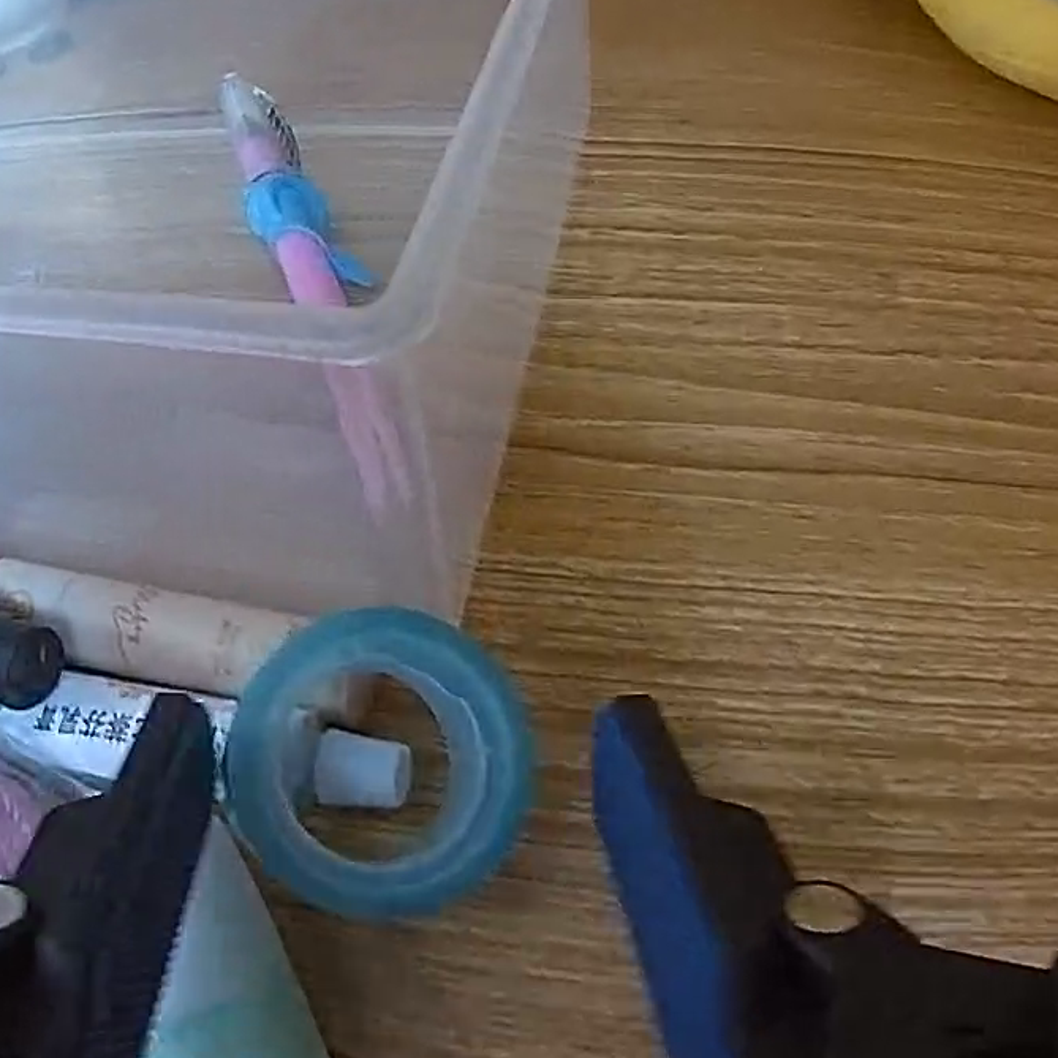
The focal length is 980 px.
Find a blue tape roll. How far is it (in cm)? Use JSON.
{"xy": [462, 685], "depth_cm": 12.0}
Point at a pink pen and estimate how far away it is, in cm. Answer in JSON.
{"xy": [287, 214], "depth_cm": 20.3}
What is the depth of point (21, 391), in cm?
11.6
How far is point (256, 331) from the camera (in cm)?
9.3
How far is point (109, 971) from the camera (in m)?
0.07
